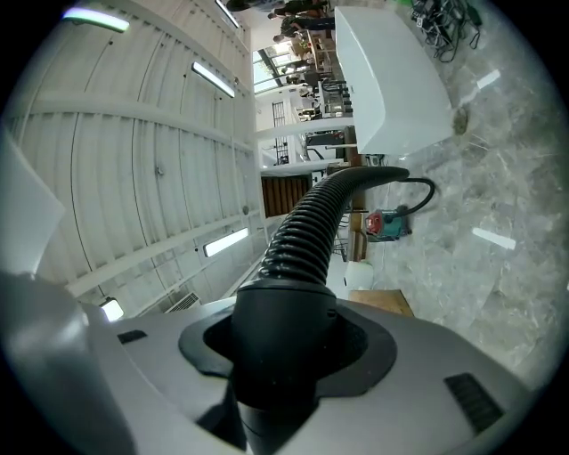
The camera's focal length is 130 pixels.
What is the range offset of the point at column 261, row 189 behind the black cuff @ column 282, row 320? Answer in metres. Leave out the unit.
3.66
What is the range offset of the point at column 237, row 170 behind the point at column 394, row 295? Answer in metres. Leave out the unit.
1.85
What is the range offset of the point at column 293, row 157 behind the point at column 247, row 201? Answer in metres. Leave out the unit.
4.36
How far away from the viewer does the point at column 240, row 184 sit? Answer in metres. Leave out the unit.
3.19
